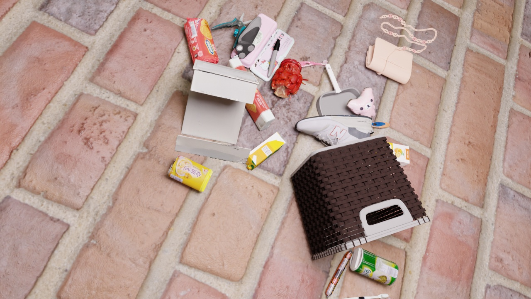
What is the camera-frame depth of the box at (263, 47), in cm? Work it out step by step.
Opposite edges: (275, 21), (245, 67)
True size parallel to the image plane ≈ 17.6 cm
Size in pixels = √((275 − 245)² + (67 − 21)²) = 55 px
Focal length ≈ 380 px
Depth = focal length × true size / size in pixels = 380 × 17.6 / 55 = 121.6 cm
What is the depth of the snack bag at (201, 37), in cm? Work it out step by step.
Opposite edges: (193, 18), (206, 61)
True size parallel to the image plane ≈ 13.7 cm
Size in pixels = √((206 − 193)² + (61 − 18)²) = 45 px
Depth = focal length × true size / size in pixels = 380 × 13.7 / 45 = 115.7 cm
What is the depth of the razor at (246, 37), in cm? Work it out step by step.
Opposite edges: (256, 16), (243, 58)
True size parallel to the image plane ≈ 13.4 cm
Size in pixels = √((256 − 243)² + (58 − 16)²) = 44 px
Depth = focal length × true size / size in pixels = 380 × 13.4 / 44 = 115.7 cm
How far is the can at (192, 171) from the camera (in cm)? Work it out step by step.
Opposite edges: (171, 165), (207, 183)
True size parallel to the image plane ≈ 11.0 cm
Size in pixels = √((207 − 171)² + (183 − 165)²) = 40 px
Depth = focal length × true size / size in pixels = 380 × 11.0 / 40 = 104.5 cm
